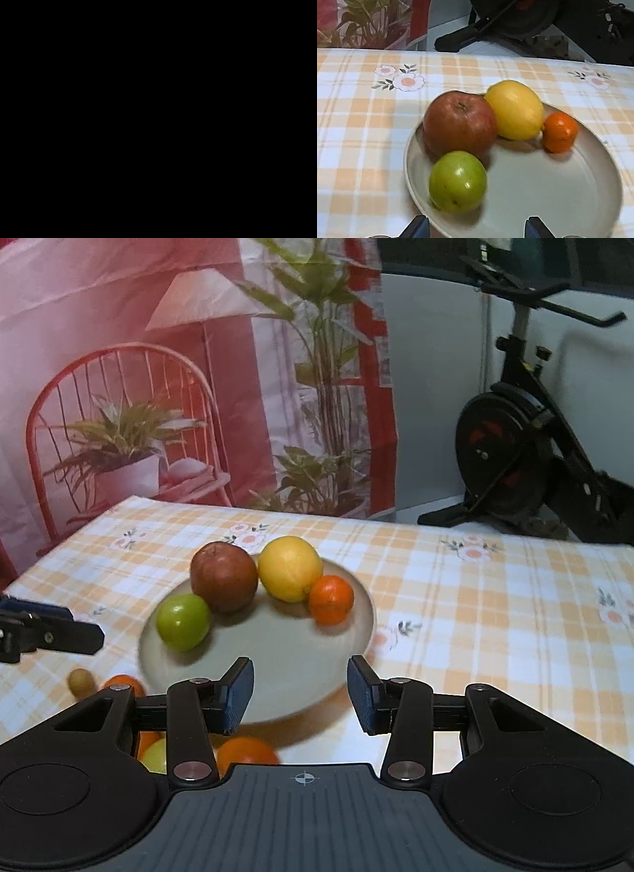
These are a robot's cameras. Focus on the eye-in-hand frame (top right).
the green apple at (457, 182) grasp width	4cm.
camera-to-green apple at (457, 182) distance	25cm.
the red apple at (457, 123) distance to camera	27cm.
